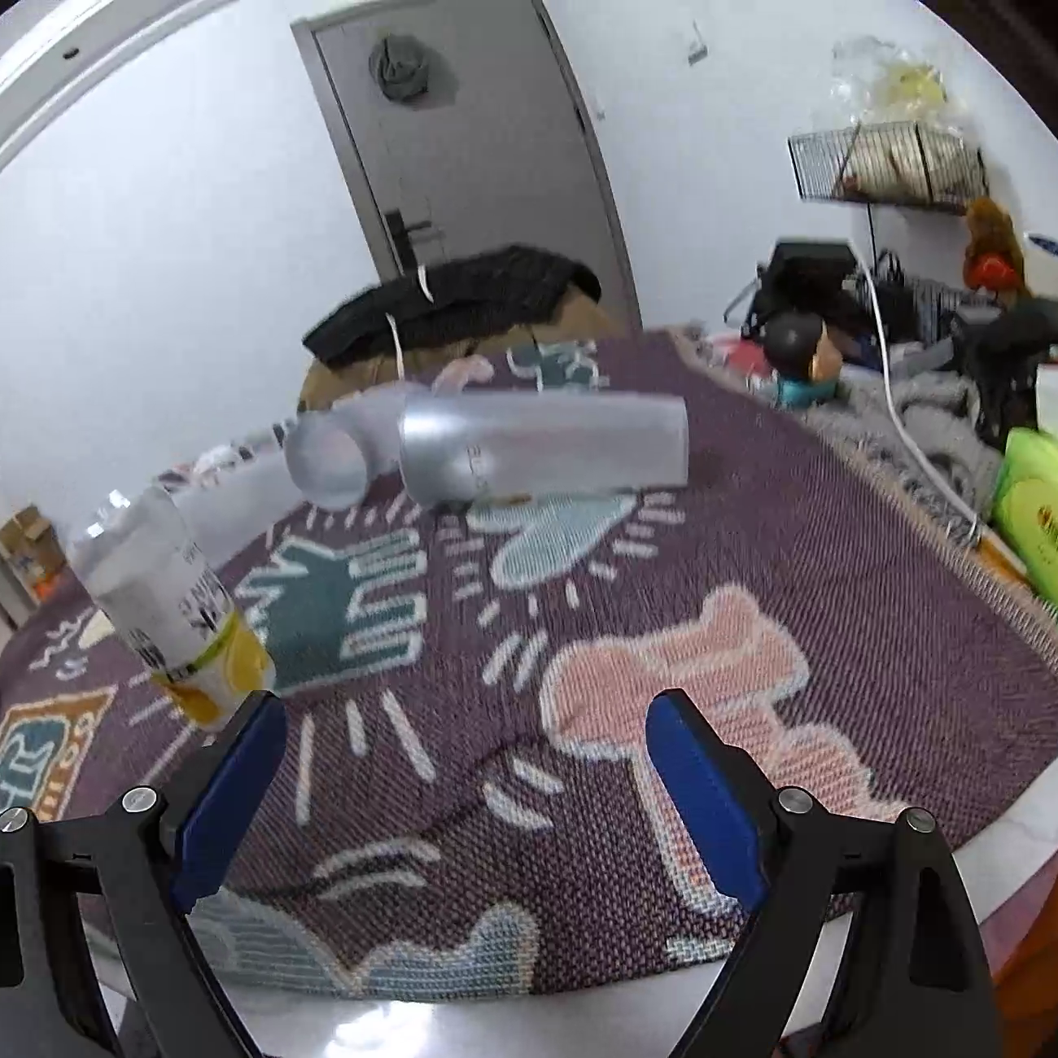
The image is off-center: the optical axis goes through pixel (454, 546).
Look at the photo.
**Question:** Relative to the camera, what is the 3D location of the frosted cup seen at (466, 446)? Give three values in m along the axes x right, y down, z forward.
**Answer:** (0.002, -0.073, 0.317)

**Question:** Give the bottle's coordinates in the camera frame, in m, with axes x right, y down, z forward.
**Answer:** (-0.144, 0.000, 0.188)

